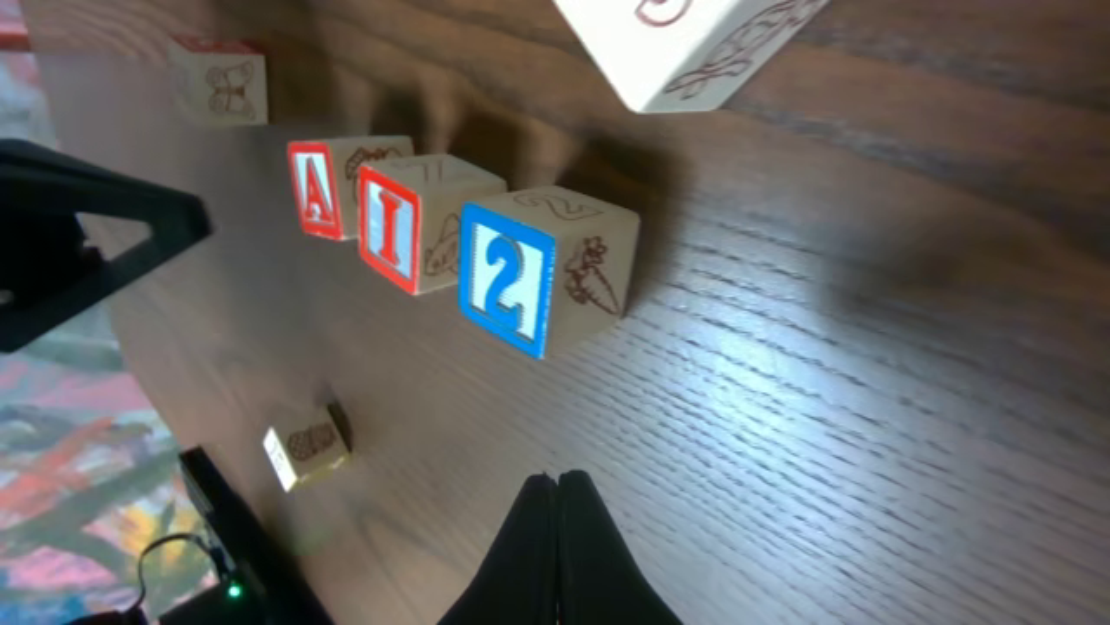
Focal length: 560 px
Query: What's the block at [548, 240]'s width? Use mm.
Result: 39
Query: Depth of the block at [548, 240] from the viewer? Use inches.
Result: 4.3
